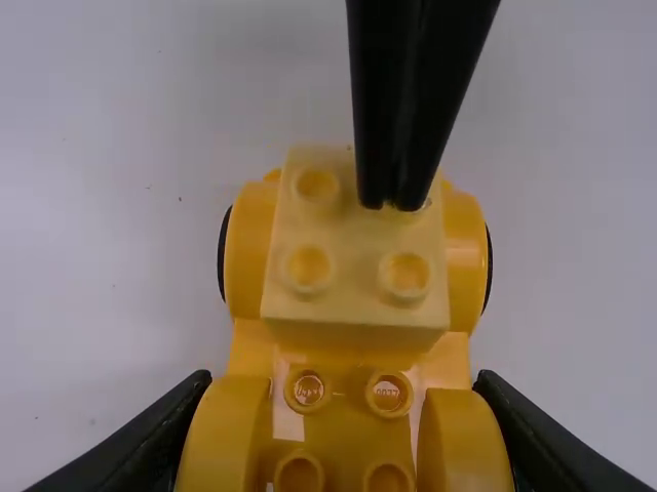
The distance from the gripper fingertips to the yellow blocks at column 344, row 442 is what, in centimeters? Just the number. 1.9
